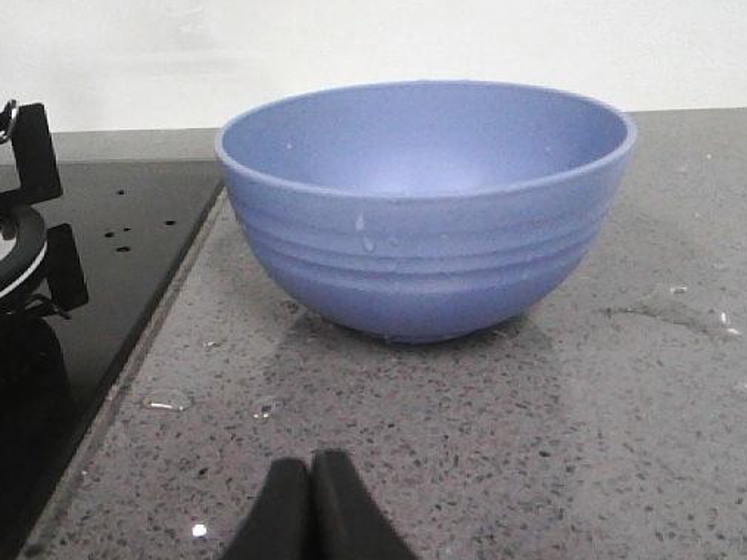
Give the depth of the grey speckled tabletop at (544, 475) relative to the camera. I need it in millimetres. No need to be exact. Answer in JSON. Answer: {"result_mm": 208}
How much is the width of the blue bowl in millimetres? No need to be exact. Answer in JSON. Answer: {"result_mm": 123}
